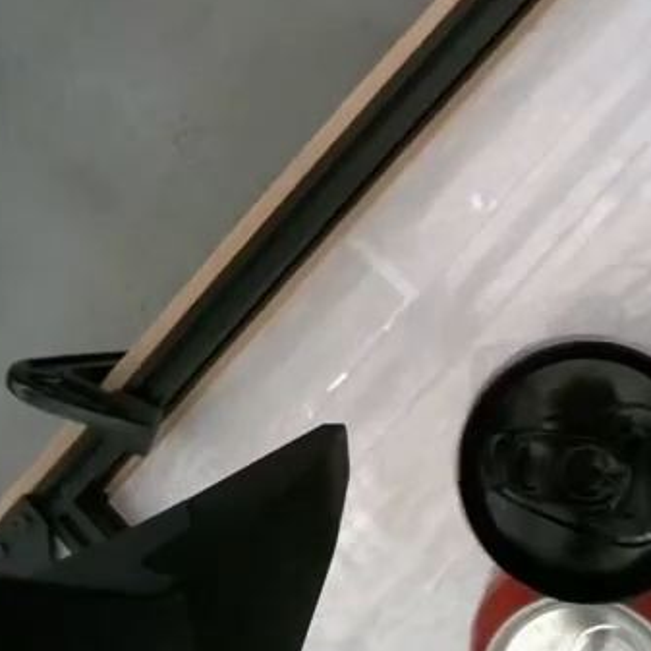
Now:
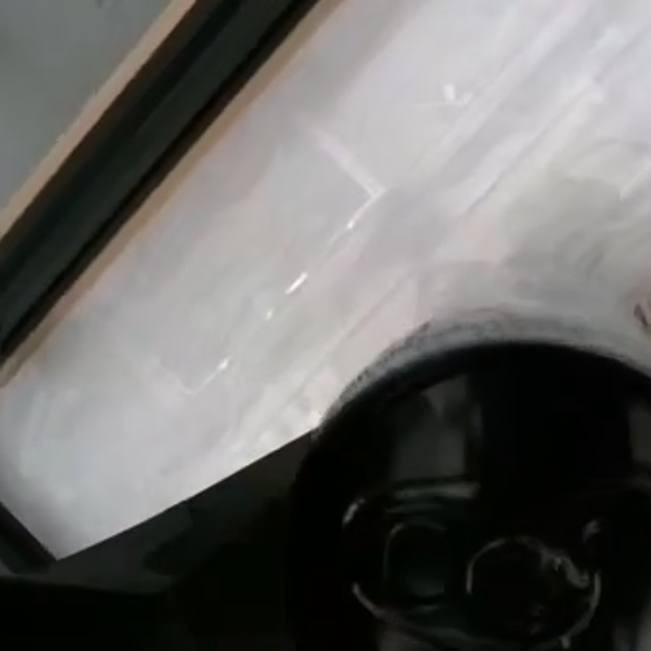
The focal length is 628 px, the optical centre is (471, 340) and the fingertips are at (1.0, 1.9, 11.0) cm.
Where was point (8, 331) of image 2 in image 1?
[167, 400]
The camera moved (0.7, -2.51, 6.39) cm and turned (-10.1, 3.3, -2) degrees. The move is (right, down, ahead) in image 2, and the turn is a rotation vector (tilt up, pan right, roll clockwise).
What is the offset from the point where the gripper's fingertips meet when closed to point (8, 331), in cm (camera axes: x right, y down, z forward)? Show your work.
In image 1: (167, 400)
Lens distortion: small
Corrected for the turn = (167, 400) rotated by (10.1, -3.3, 2) degrees = (121, 277)
Disparity in x = 121 - 8 = 113 px
Pixels from centre = 121 - 471 = -350 px
Depth = (focal length × move right - pixels from centre × move ahead) / disparity = (628 × 0.7 - (-350) × 6.39) / 113 = (439.6 - (-2236.5)) / 113 = 2676.1 / 113 = 23.7 cm
Right of the camera ≈ -17.7 cm
Down from the camera ≈ -0.4 cm
Offset = (right, down, depth) - fingertips = (-17.7, -0.4, 23.7) - (1.0, 1.9, 11.0) = (-18.7, -2.3, 12.7) cm
Between the fingers? no
